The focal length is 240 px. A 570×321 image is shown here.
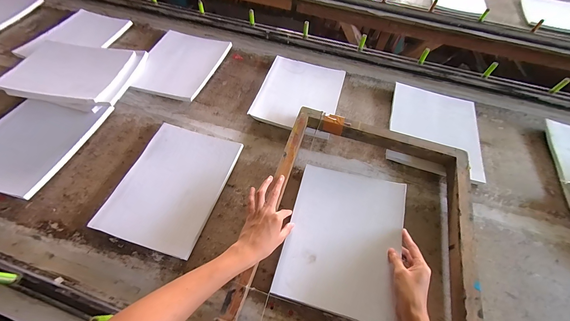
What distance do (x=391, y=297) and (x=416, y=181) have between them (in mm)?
274

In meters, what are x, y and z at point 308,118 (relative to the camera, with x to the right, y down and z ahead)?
(0.060, -0.106, 0.615)

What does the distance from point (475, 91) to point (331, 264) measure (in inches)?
27.96

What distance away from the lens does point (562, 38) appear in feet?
3.08

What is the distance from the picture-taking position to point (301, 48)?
830 millimetres

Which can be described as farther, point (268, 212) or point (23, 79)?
point (23, 79)

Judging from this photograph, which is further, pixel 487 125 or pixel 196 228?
pixel 487 125

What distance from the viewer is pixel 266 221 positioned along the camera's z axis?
0.43 meters

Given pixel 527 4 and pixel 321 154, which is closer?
pixel 321 154

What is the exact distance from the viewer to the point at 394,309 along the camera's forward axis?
15.67 inches

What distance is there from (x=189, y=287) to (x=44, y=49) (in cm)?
82.4

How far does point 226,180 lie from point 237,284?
0.715 ft

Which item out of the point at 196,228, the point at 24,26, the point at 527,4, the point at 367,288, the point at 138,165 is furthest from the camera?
the point at 527,4

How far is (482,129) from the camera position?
66.4 centimetres

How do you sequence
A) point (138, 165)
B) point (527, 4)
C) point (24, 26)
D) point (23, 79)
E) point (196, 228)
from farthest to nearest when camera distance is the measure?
point (527, 4) > point (24, 26) > point (23, 79) > point (138, 165) > point (196, 228)

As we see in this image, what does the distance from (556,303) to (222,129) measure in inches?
30.01

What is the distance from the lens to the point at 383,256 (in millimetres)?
448

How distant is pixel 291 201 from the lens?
1.723 ft

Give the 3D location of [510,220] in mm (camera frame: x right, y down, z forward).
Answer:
(492, 130, 530)

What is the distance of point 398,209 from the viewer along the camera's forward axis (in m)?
0.49

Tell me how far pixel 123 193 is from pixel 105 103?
10.28 inches

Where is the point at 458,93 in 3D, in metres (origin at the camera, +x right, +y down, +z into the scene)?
(0.525, -0.201, 0.734)

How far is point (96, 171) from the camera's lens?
1.803 feet
